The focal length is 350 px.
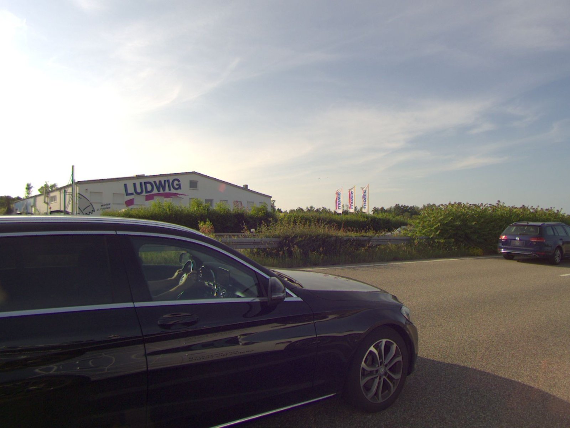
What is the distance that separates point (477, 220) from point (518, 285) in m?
9.08

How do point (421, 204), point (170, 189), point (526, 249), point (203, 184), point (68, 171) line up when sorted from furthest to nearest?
point (203, 184), point (170, 189), point (68, 171), point (421, 204), point (526, 249)

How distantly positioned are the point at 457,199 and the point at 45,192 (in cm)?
5801

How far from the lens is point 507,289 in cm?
752

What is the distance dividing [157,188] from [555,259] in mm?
43841

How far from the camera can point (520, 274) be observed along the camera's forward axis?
379 inches

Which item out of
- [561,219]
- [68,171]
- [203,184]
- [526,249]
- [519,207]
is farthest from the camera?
[203,184]

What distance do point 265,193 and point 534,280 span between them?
52.9 metres

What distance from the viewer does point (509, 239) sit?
11.9 m

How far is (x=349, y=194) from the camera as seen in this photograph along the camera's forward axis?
2117 inches

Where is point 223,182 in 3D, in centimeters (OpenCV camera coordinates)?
(-968, -470, 5467)

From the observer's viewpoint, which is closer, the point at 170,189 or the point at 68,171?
the point at 68,171

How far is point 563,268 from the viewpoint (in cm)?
1108

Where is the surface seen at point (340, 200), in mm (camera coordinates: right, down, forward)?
(8703, -2065, 56139)

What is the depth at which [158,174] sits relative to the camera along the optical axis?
4728cm

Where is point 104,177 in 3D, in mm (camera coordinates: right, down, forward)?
(-22191, -4277, 42395)

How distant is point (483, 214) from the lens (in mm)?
17766

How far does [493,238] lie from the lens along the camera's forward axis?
12.4 m

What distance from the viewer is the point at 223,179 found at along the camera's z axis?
54604 millimetres

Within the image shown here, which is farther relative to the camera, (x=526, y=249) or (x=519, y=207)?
(x=519, y=207)

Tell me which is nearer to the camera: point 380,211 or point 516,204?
point 516,204

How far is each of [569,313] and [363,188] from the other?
4729 centimetres

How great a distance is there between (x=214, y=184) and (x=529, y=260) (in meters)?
45.6
